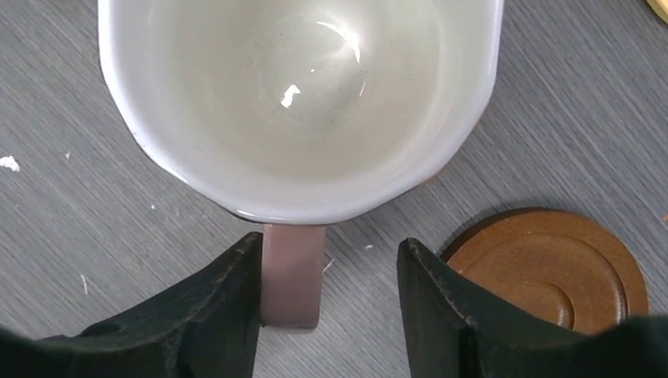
Question: How far does the empty coaster at x=547, y=265 lie from the point of view of this shot? No need to be exact. Write numbers in words.
Answer: Twenty-two centimetres

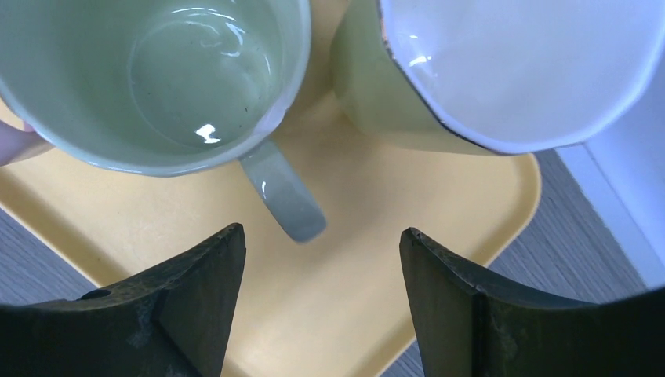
Question: How far does the light green cup at x=156, y=78 lie from the point of view of this shot? No need to be exact. Write numbers in words.
Answer: Seventeen centimetres

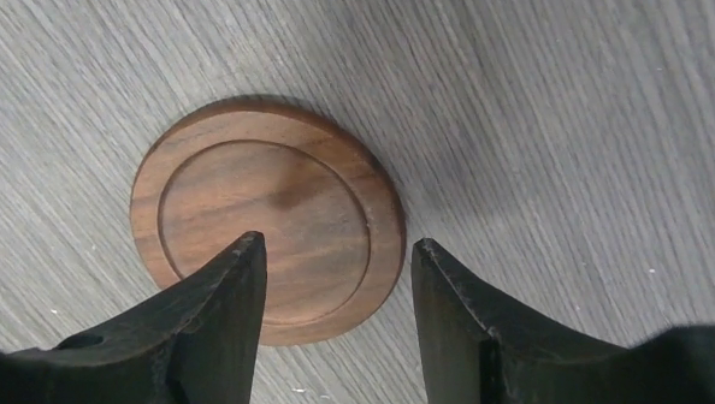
Question: How far does the darker brown coaster at x=267, y=215 lie from the point of view of this shot? No need to be exact. Write numbers in words.
Answer: Sixteen centimetres

